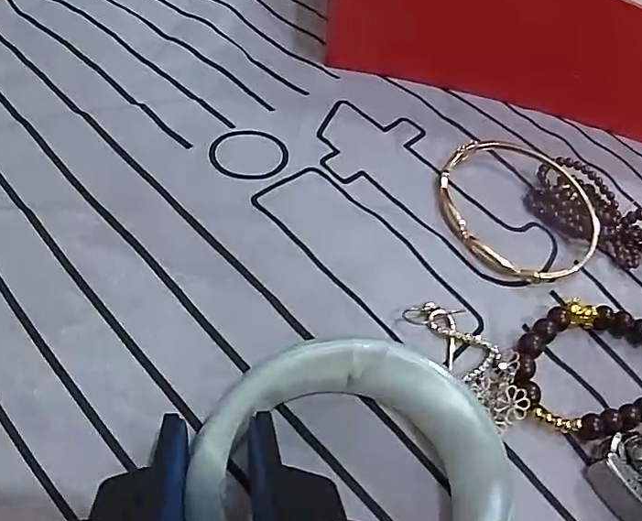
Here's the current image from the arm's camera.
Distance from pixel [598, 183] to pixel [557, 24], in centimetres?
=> My estimate is 6.5 centimetres.
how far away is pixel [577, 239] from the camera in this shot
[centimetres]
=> The camera is 19.0 centimetres from pixel [577, 239].
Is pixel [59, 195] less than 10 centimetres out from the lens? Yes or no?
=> no
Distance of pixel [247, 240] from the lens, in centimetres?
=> Its depth is about 16.2 centimetres.
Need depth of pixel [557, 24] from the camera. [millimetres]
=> Around 200 millimetres.
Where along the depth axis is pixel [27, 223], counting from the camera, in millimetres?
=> Looks like 151 millimetres.
